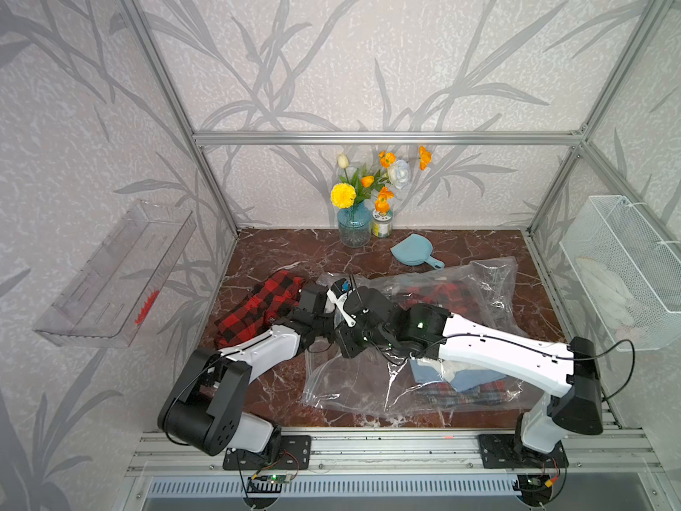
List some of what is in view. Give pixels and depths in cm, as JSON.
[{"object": "blue glass flower vase", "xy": [355, 231], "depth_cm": 111.4}, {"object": "small white lidded jar", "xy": [382, 228], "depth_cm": 117.7}]
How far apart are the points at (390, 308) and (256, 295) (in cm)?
62.1
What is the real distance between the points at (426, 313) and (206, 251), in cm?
88.4
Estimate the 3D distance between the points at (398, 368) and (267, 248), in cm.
67.0
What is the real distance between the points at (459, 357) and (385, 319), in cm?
12.8
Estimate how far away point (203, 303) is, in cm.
106.5
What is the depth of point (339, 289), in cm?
61.7
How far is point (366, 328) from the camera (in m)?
0.535
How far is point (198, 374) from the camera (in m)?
0.456
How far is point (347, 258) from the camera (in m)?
1.146
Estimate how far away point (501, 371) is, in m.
0.477
